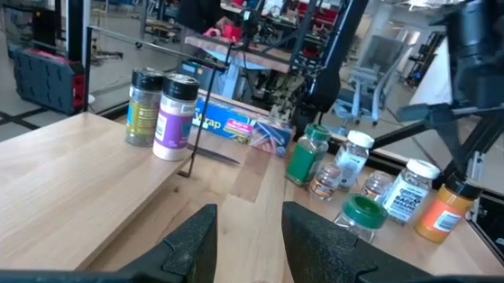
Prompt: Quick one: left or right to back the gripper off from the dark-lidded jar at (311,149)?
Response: left

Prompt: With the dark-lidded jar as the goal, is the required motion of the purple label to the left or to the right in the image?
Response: right

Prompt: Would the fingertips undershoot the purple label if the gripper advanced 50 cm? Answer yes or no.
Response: no

